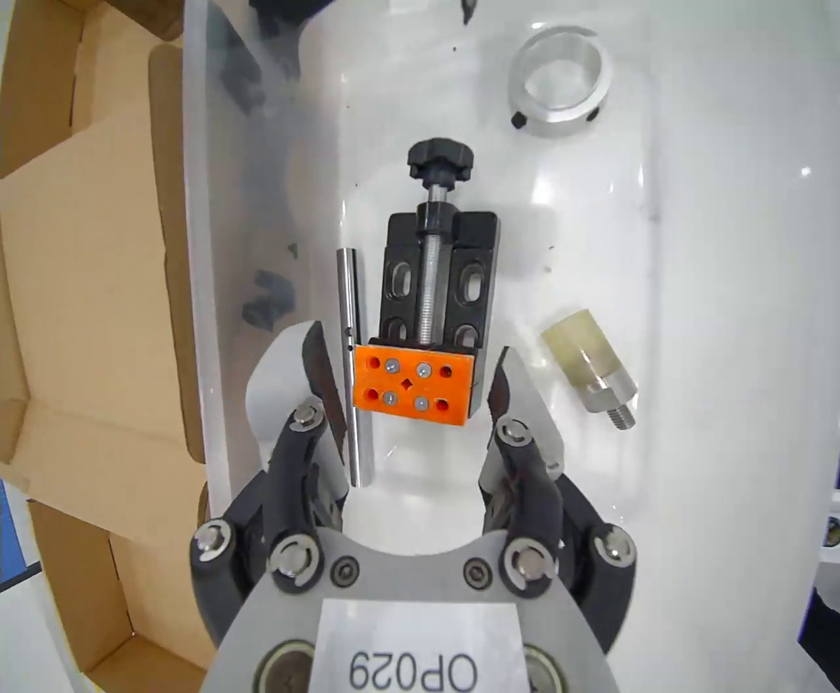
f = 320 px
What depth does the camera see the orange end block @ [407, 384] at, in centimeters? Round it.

15cm.

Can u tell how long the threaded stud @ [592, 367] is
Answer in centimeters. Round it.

6cm.

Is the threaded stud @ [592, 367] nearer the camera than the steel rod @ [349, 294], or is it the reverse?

The threaded stud.

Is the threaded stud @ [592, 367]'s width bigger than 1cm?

Yes.

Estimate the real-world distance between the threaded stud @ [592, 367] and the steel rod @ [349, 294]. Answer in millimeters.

137mm.

